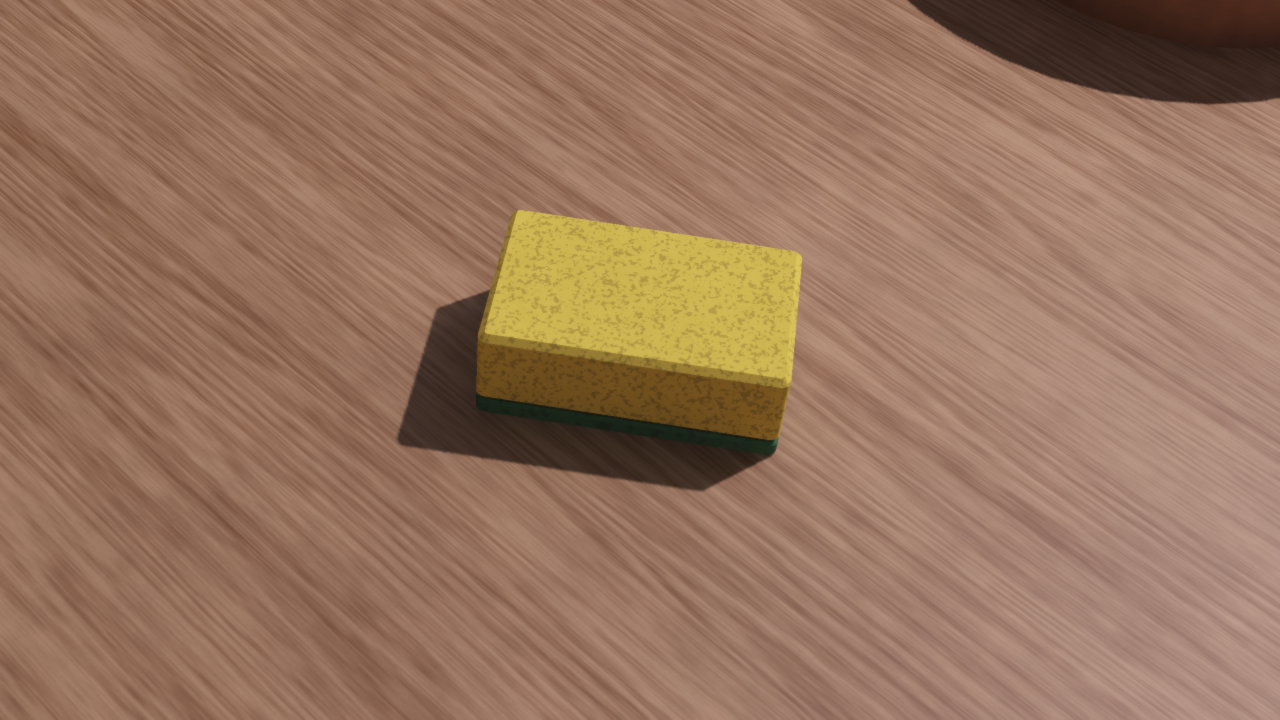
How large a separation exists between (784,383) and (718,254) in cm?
5.8

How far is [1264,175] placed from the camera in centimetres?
66.4

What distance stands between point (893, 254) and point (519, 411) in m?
0.157

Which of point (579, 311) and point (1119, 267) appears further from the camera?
point (1119, 267)

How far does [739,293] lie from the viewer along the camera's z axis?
0.542m

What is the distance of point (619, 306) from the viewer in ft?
1.748

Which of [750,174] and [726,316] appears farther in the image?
[750,174]

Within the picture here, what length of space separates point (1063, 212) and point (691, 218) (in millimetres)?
140

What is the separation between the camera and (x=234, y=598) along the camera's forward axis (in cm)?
48.5

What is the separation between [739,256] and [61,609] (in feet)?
0.756

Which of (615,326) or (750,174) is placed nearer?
(615,326)

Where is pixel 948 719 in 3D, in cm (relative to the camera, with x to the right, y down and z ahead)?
(8.5, 10.0, 47.8)

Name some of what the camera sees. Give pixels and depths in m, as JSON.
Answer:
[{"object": "sponge", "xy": [640, 332], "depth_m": 0.526}]

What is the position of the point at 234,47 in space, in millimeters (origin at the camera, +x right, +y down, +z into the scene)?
(-156, -120, 663)

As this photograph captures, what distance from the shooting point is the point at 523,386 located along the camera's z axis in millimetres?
531

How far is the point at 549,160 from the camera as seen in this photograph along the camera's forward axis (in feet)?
2.073

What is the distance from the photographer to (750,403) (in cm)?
52.4

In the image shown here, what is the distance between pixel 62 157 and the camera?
1.999ft
